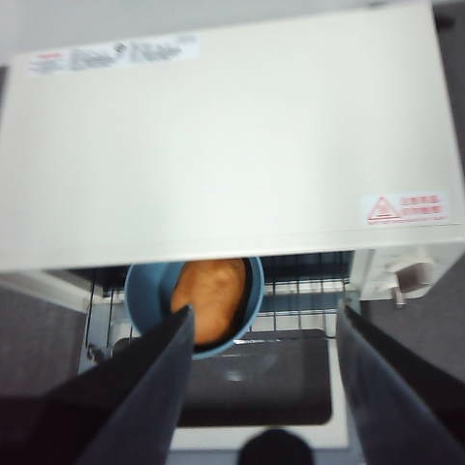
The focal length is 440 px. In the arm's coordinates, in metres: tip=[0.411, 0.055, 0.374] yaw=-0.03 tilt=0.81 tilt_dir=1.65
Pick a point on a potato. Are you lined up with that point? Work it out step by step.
Potato: pixel (210, 295)
Spot straight below the gripper: (303, 400)
Gap right in the picture ≈ -0.070 m
Gap up in the picture ≈ 0.071 m
Picture right, in the arm's axes = (cos(yaw), sin(yaw)) = (cos(-0.03), sin(-0.03)) = (1.000, -0.030)
Picture up, in the arm's axes = (-sin(yaw), cos(yaw)) = (0.030, 1.000)
Move = gap right × picture right + gap up × picture up = -0.070 × (1.000, -0.030) + 0.071 × (0.030, 1.000) = (-0.068, 0.073) m
New position = tip + move = (0.411, 0.055) + (-0.068, 0.073) = (0.343, 0.128) m
Length of the move = √((-0.068)² + 0.073²) = 0.100 m
Lined up (within 0.02 m)? 0.100 ≥ 0.02, so no
